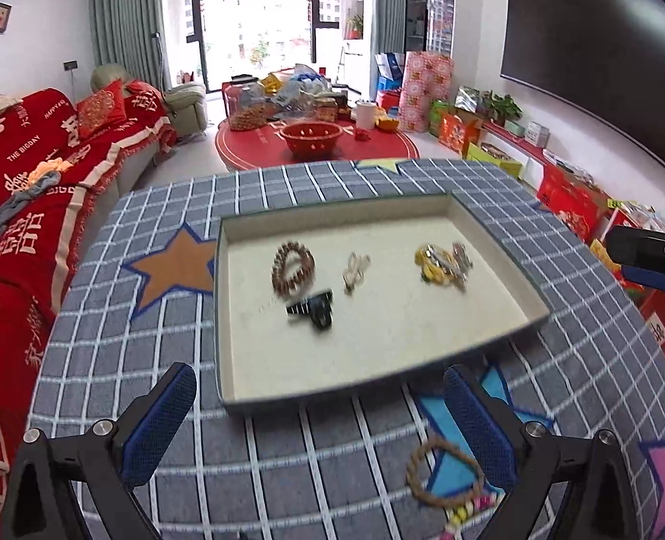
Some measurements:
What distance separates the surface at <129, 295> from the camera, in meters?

Approximately 0.263 m.

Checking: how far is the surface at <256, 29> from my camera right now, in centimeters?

Approximately 322.4 cm.

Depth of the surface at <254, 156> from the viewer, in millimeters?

Approximately 820 mm.

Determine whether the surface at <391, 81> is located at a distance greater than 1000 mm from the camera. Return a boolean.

True

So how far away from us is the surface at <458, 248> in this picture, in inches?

Approximately 12.0 in.

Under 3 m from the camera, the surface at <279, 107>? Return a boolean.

True

